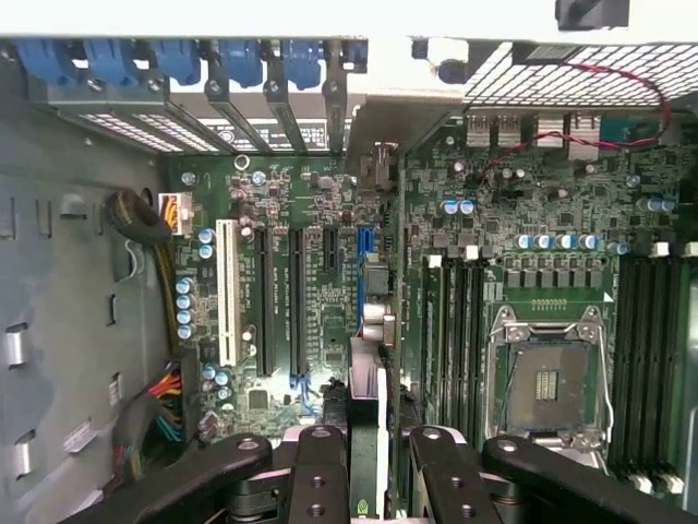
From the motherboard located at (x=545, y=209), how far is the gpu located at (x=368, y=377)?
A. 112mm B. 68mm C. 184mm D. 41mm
C. 184mm
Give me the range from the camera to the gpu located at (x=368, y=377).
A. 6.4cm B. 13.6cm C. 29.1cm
B. 13.6cm
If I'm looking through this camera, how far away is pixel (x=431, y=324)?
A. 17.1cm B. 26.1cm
B. 26.1cm
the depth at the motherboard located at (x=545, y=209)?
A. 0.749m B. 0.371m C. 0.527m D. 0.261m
D. 0.261m
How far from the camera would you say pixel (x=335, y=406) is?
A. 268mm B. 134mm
B. 134mm
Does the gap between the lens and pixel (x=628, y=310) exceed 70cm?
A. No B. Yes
A. No
